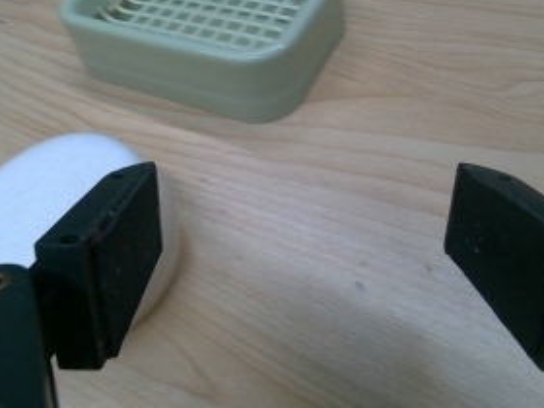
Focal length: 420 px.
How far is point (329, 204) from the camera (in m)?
0.153
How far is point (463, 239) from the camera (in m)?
0.090
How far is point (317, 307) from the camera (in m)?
0.132
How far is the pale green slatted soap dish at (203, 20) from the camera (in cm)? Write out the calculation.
Actual span ≈ 12.6 cm
Edges: (64, 25), (340, 36)
Span in the image = √((340 − 64)² + (36 − 25)²) = 276 px
Depth = focal length × actual span ÷ span in the image = 420 × 12.6 ÷ 276 = 19.2 cm
